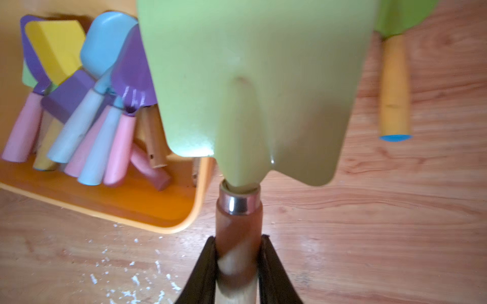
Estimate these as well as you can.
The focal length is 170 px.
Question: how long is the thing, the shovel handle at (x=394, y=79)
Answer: Measured along its longest side, the shovel handle at (x=394, y=79) is about 10.5 cm.

